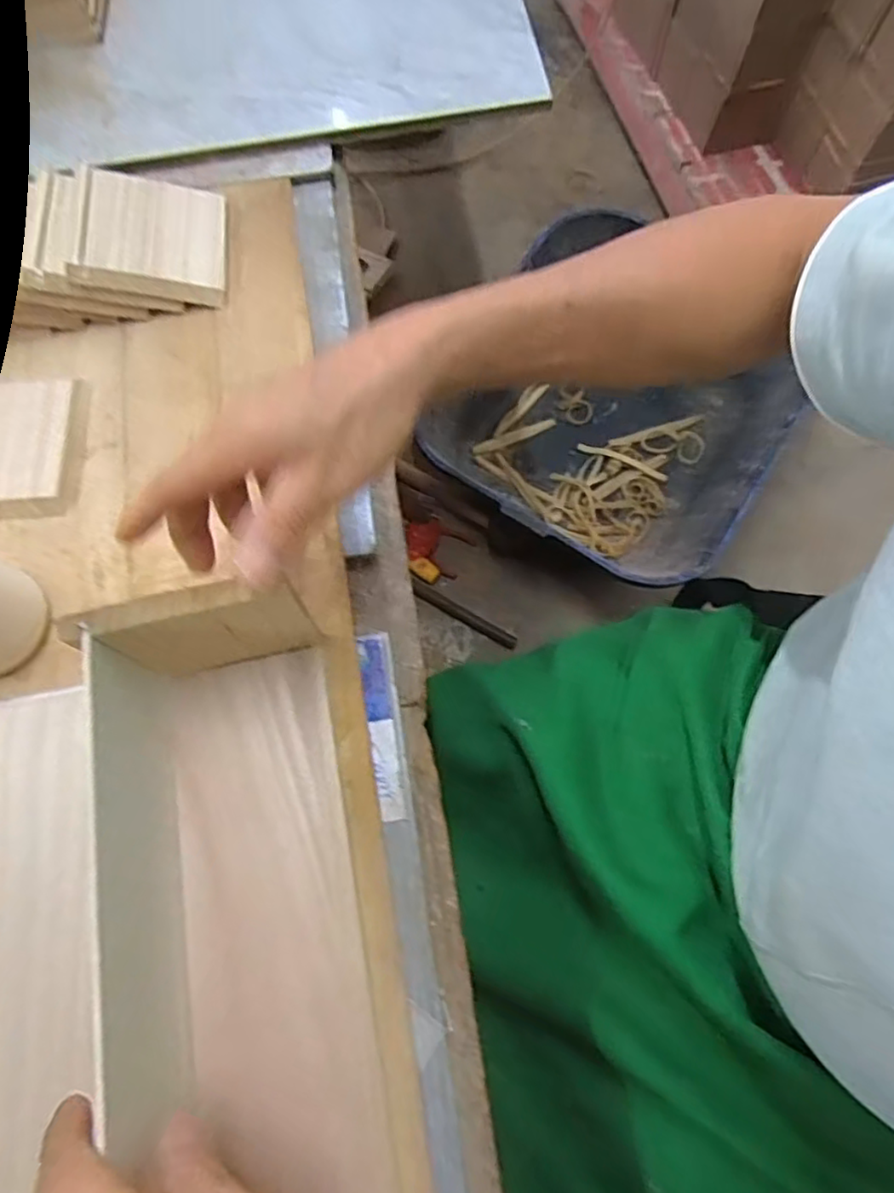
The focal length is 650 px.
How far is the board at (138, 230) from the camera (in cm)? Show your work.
Edges: (67, 263), (226, 262)
Real size ≈ 10.4 cm
Size in the image = sqrt((226 - 67)^2 + (263 - 262)^2) = 159 px
Depth = focal length * real size / size in the image = 650 * 10.4 / 159 = 42.5 cm
